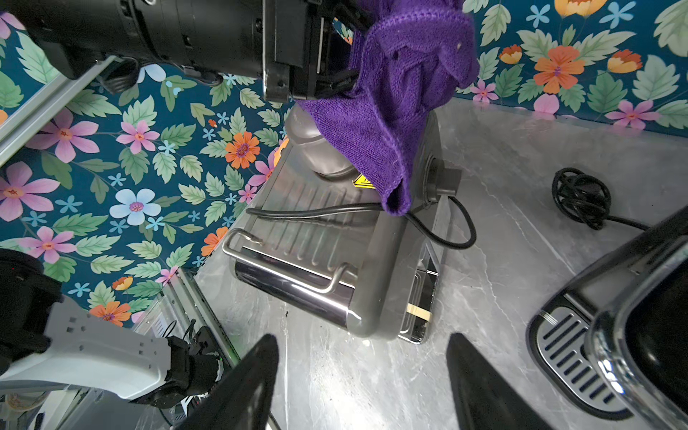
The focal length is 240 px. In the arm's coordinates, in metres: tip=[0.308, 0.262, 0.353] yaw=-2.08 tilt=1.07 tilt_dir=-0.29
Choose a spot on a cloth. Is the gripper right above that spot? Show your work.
Cloth: pixel (402, 94)
Where the gripper would land: (441, 368)
Error right in the image ≈ 0.032 m (as if seen from straight overhead; perspective puts the point's pixel left of the landing spot)
Error up in the image ≈ 0.144 m
Image right, in the arm's axes = (cos(yaw), sin(yaw)) = (cos(-2.08), sin(-2.08)) = (-0.487, -0.873)
Image up, in the arm's axes = (-sin(yaw), cos(yaw)) = (0.873, -0.487)
Move = error right × image right + error up × image up = 0.032 × (-0.487, -0.873) + 0.144 × (0.873, -0.487) = (0.110, -0.098) m
Goal = tip + move = (0.308, 0.262) + (0.110, -0.098) = (0.418, 0.164) m
Length of the move = √(0.110² + (-0.098)²) = 0.147 m
Lined up (within 0.02 m)? 0.147 ≥ 0.02, so no
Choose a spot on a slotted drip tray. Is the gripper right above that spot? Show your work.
Slotted drip tray: pixel (572, 345)
Where the gripper would land: (441, 368)
Error right in the image ≈ 0.164 m
Error up in the image ≈ 0.020 m
Image right, in the arm's axes = (cos(yaw), sin(yaw)) = (cos(-2.08), sin(-2.08)) = (-0.487, -0.873)
Image up, in the arm's axes = (-sin(yaw), cos(yaw)) = (0.873, -0.487)
Move = error right × image right + error up × image up = 0.164 × (-0.487, -0.873) + 0.020 × (0.873, -0.487) = (-0.062, -0.153) m
Goal = tip + move = (0.308, 0.262) + (-0.062, -0.153) = (0.246, 0.109) m
Length of the move = √((-0.062)² + (-0.153)²) = 0.165 m
Lined up (within 0.02 m)? 0.165 ≥ 0.02, so no
